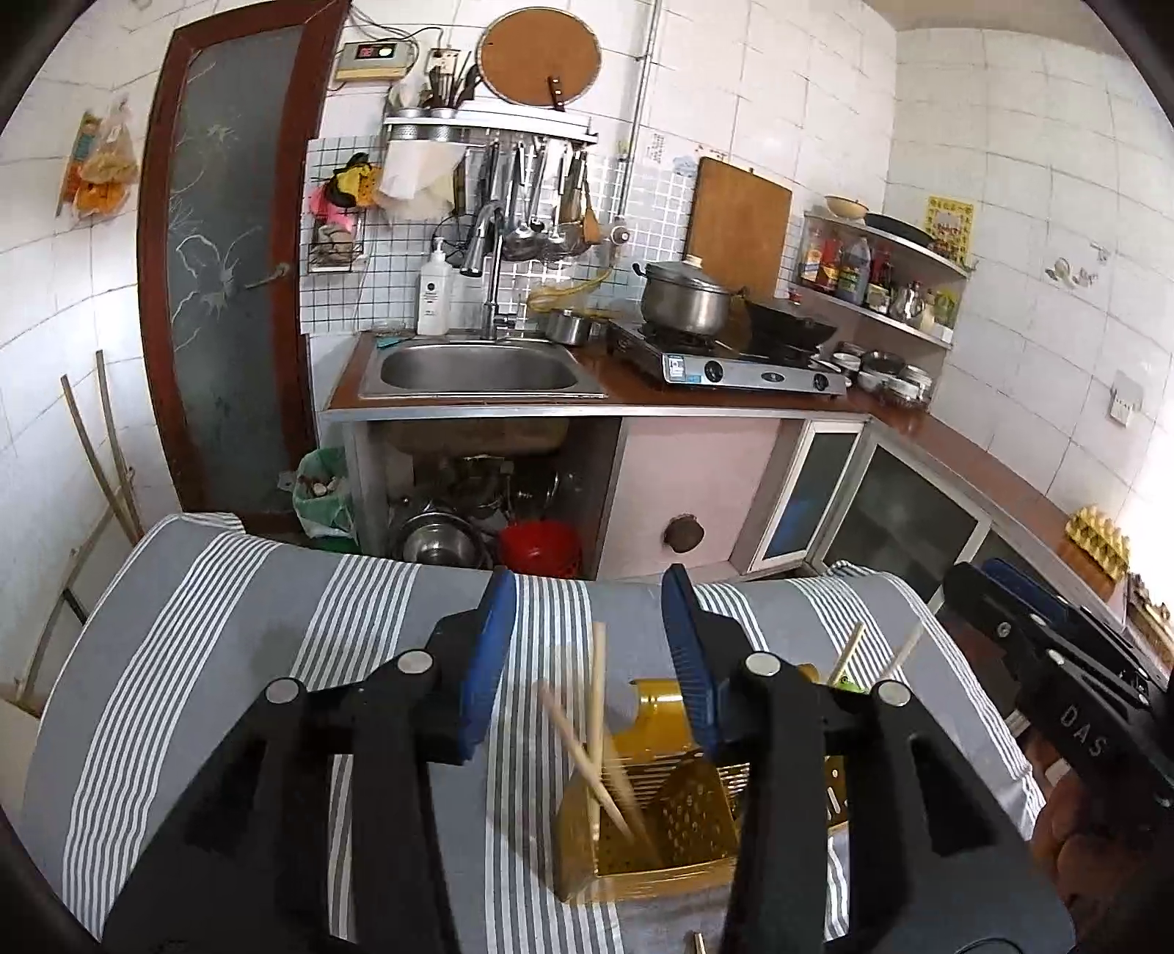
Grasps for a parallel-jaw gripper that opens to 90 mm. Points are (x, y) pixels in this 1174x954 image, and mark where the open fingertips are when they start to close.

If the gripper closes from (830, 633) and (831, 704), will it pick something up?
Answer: Yes

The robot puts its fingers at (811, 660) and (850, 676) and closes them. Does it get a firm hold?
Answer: Yes

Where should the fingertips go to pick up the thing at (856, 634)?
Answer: [[813, 657], [849, 675]]

